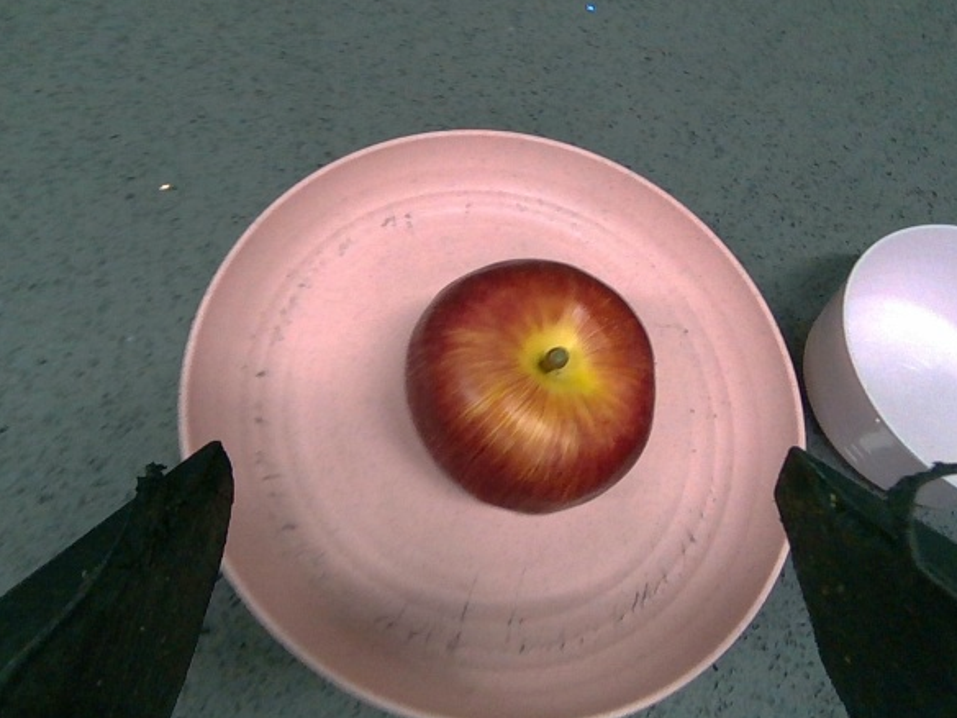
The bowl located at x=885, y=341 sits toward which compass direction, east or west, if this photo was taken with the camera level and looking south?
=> West
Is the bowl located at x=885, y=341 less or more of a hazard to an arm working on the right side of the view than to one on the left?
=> More
